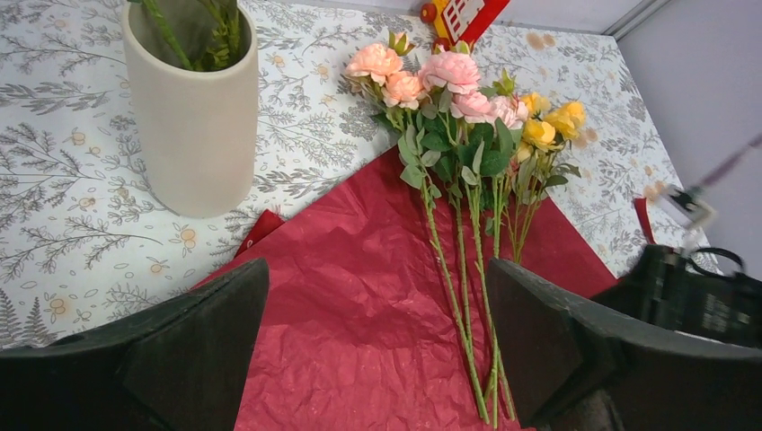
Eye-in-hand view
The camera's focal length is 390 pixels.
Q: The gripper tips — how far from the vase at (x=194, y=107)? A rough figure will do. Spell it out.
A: sixteen centimetres
